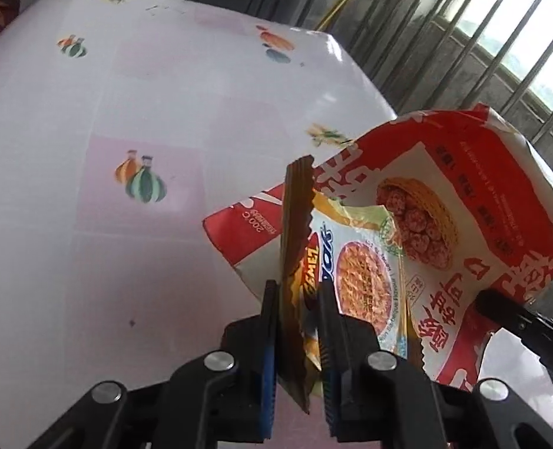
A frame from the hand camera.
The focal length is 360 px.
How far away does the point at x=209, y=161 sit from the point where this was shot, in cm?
29.2 cm.

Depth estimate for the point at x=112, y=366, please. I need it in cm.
16.4 cm.

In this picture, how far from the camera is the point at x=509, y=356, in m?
0.275 m.

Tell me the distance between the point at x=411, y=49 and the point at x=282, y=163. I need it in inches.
50.9 in.

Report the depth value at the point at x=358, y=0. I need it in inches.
57.1 in.

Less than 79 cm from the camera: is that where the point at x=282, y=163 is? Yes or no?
Yes.

